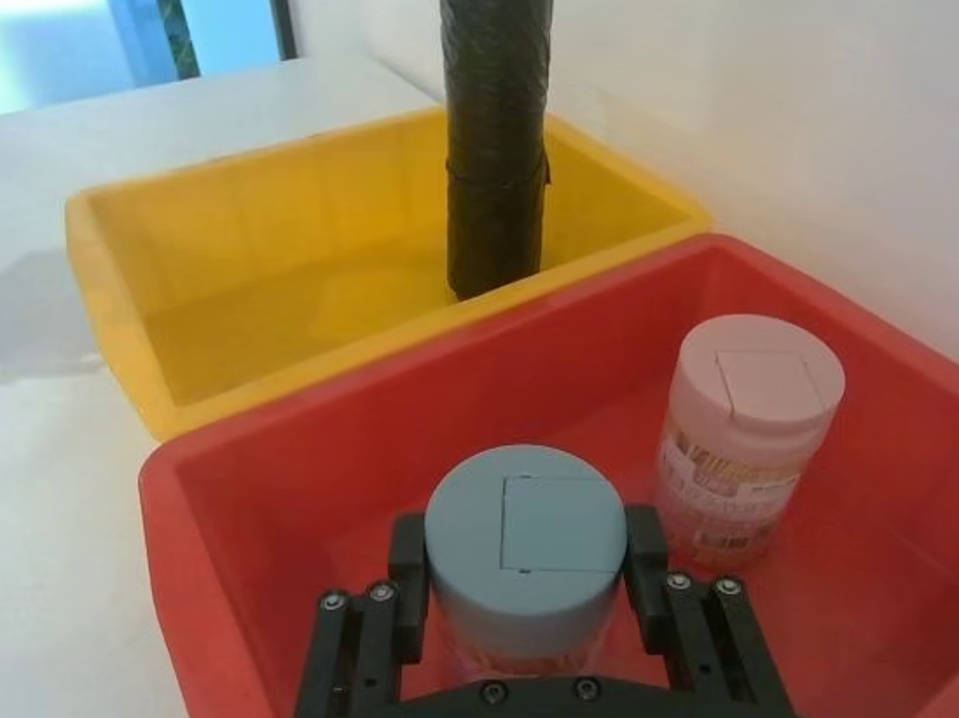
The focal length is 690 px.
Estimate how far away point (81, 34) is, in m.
1.92
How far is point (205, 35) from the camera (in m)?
1.21
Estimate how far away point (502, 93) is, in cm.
26.4
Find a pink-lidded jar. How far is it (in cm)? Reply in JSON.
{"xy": [748, 432], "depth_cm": 19.6}
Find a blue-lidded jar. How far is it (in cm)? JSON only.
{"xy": [521, 549], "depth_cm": 16.3}
